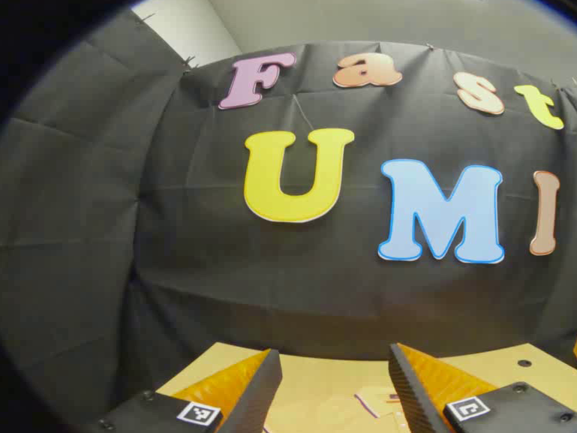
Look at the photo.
the black cloth wall at [332, 290] further from lens than the spot at pixel [187, 269]
(A) No
(B) Yes
(A)
the spot at pixel [148, 236] further from lens than the spot at pixel [392, 207]
(A) No
(B) Yes
(B)
the spot at pixel [318, 106] further from lens than the spot at pixel [279, 309]
(A) Yes
(B) No
(A)
Need depth of the spot at pixel [209, 271] from the camera.
(A) 29.9 centimetres
(B) 75.7 centimetres
(C) 120.4 centimetres
(D) 47.6 centimetres
(B)
How far does the spot at pixel [228, 278] lie from the point of view of this shot?
(A) 107.9 centimetres
(B) 73.4 centimetres
(B)
